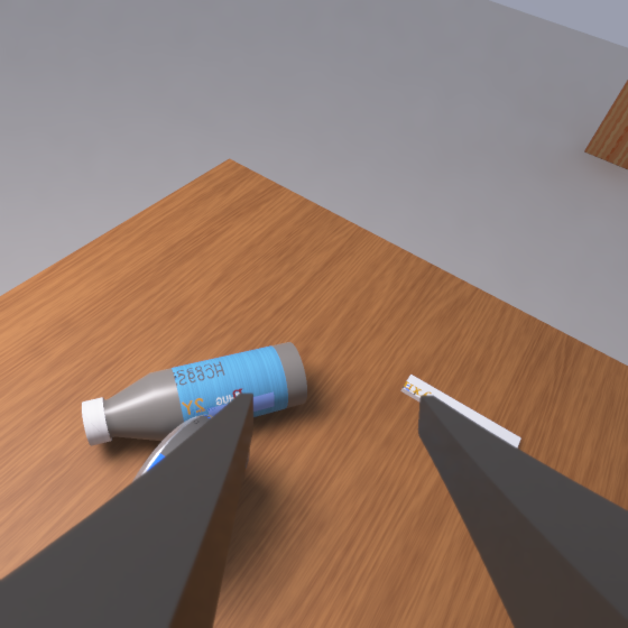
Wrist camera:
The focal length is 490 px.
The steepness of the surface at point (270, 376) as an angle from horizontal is 27 deg.
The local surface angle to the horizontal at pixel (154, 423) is 60 deg.
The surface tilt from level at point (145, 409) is 37 deg.
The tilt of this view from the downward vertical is 41 deg.
